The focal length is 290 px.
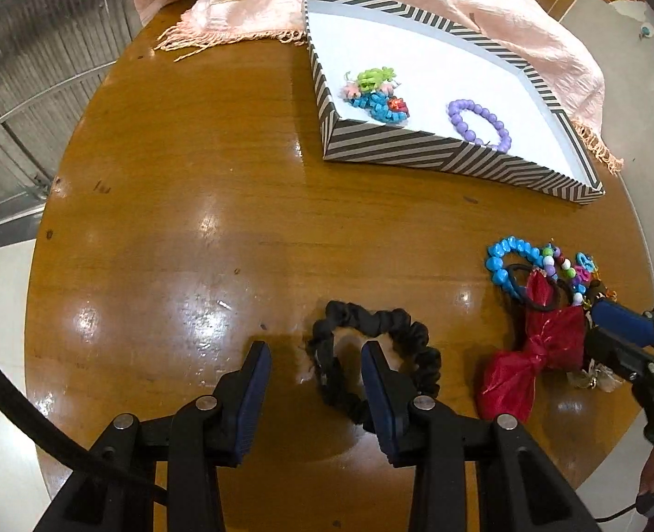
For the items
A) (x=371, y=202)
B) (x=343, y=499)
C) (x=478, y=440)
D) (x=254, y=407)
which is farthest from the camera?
(x=371, y=202)

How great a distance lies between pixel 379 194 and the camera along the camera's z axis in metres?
0.163

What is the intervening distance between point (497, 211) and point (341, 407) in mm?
173

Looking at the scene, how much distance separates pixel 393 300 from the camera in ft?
0.476

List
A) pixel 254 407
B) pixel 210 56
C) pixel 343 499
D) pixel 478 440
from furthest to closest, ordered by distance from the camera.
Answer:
pixel 210 56, pixel 343 499, pixel 254 407, pixel 478 440

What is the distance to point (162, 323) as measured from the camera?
0.119 meters

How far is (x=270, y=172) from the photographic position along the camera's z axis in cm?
15.4

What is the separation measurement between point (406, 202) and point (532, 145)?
20.4cm

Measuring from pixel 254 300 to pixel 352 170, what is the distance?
0.312ft

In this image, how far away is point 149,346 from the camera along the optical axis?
114 millimetres

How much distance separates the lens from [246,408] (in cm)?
7.6

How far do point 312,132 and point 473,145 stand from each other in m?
0.101

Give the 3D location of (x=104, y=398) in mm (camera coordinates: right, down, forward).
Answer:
(-113, 67, 100)

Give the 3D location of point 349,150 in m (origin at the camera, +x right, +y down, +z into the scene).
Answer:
(0.013, -0.065, 0.150)

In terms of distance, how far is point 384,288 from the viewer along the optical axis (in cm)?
14.6

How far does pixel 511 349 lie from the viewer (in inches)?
5.96

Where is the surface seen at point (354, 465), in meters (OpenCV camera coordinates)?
(0.014, 0.098, 0.115)

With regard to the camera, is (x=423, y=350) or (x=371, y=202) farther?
(x=371, y=202)

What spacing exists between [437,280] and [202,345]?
12.9cm

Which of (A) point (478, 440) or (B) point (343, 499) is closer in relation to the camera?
(A) point (478, 440)

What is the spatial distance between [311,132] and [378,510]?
0.227 meters

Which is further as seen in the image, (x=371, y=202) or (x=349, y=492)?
(x=371, y=202)

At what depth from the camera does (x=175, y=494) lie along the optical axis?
0.131 ft
